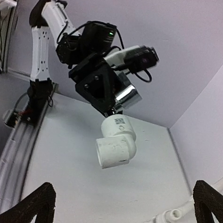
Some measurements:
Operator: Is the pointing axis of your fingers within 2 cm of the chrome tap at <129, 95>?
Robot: yes
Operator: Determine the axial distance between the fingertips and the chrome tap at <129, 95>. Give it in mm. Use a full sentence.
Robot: The gripper's remaining advance to be level with the chrome tap at <129, 95> is 144 mm.
